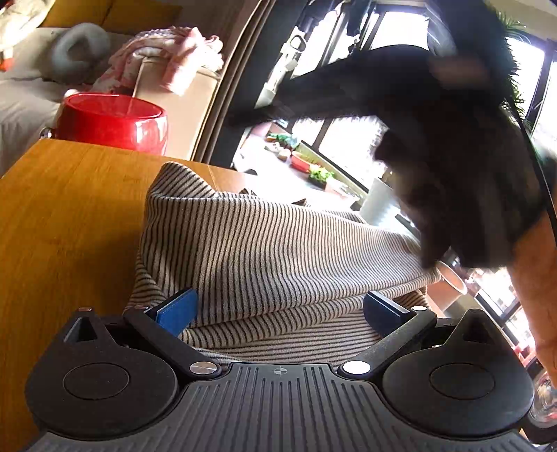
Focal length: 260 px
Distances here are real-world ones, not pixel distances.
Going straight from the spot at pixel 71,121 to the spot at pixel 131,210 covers 269 mm.
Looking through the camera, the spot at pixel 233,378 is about 57 mm away.
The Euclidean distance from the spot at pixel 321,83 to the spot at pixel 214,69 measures 845 mm.
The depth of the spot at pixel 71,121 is 296 mm.
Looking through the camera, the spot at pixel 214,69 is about 760 mm away.
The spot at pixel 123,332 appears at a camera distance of 81 mm.
